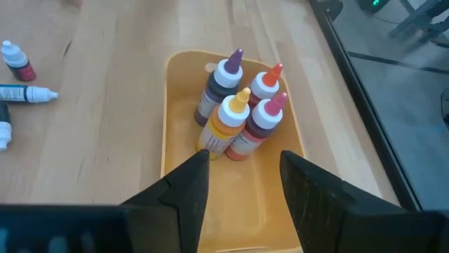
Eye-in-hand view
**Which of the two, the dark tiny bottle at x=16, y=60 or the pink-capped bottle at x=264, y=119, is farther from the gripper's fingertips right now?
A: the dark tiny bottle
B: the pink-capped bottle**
A: the dark tiny bottle

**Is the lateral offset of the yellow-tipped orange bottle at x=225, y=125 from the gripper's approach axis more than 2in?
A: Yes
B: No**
B: No

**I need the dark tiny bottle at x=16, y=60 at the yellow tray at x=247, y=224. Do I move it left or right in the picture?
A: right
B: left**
A: right

